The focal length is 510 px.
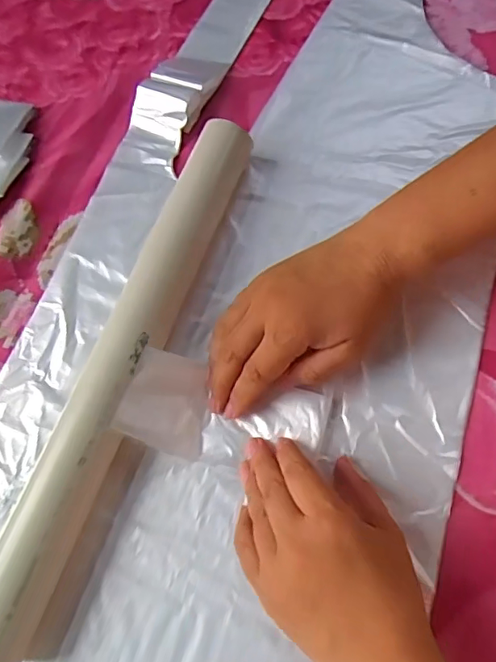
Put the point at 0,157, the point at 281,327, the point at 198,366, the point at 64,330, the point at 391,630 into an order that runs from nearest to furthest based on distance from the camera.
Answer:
the point at 391,630 < the point at 281,327 < the point at 198,366 < the point at 64,330 < the point at 0,157

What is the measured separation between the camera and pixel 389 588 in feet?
0.81

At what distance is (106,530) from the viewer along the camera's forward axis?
32.0 centimetres

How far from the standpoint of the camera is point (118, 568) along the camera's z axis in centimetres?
31.4

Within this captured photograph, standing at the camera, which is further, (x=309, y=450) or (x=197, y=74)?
(x=197, y=74)

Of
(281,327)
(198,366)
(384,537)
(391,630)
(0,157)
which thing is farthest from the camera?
(0,157)

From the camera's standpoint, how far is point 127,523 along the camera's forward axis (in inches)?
12.66

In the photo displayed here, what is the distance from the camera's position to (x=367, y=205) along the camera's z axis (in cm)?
37.3

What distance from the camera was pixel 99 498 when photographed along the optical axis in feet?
1.03

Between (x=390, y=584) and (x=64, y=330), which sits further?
(x=64, y=330)

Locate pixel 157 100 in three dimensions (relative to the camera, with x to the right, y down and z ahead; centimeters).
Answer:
(-7.1, -18.4, 40.7)

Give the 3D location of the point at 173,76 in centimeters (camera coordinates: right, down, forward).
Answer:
(-6.0, -20.8, 41.4)

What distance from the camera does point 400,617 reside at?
0.24m

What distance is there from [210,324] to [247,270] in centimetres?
4.8

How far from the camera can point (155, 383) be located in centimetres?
32.4

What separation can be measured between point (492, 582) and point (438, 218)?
0.21 meters

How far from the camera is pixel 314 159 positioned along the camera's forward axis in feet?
1.27

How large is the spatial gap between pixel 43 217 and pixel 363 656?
1.158 ft

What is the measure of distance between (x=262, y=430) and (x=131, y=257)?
0.16 metres

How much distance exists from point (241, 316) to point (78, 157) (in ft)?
0.69

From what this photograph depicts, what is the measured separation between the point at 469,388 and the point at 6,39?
0.49 metres

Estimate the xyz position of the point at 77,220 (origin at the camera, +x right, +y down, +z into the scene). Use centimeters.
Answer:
(-12.9, -8.5, 40.1)

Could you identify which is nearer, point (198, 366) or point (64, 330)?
point (198, 366)
